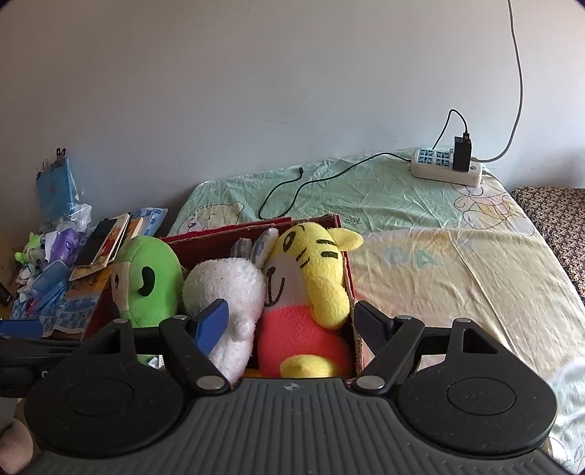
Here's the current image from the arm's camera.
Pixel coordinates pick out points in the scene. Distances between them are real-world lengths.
The estimated distance from pixel [159, 79] to pixel [335, 169] is 50.1 centimetres.
Pixel [159, 79] appears at a camera distance of 53.4 centimetres.
The range from the camera to pixel [74, 228] is 67.5 centimetres.
Between pixel [256, 45] and pixel [168, 391], the nearer to the camera turns out to be pixel [168, 391].
The photo places pixel [335, 169] at a depth of 64.1 centimetres.
Pixel [359, 282] has a depth from the camera of 38.2 centimetres.
